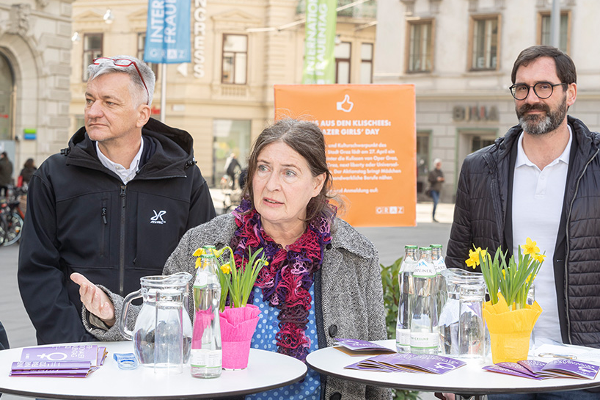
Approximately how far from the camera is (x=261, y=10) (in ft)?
114

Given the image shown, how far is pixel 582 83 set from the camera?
26.4 metres

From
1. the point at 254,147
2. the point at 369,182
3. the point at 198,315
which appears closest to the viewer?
the point at 198,315

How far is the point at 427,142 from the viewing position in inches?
1162

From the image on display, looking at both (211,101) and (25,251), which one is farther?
(211,101)

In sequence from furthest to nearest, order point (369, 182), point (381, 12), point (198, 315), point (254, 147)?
1. point (381, 12)
2. point (369, 182)
3. point (254, 147)
4. point (198, 315)

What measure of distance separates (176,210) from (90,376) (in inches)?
50.8

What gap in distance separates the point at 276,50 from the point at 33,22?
53.6 ft

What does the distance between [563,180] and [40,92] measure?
17.9 meters

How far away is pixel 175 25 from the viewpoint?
1442cm

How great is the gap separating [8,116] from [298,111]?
15.4 m

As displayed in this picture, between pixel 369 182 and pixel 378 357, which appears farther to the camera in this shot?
pixel 369 182

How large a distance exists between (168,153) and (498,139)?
5.16ft

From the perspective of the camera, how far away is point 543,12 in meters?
27.0

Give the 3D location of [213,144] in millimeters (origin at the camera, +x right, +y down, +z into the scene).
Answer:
(-3740, -2368, 34292)

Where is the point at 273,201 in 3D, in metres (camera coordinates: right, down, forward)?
(-0.10, 0.01, 2.96)

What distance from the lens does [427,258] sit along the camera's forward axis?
2847 millimetres

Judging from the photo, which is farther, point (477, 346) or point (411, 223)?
point (411, 223)

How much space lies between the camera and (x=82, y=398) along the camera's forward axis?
7.10 ft

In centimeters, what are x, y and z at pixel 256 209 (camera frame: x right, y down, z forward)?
(-17, 4, 304)

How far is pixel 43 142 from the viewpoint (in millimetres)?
19684

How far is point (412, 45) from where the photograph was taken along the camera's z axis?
1161 inches

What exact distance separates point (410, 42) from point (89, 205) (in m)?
27.2
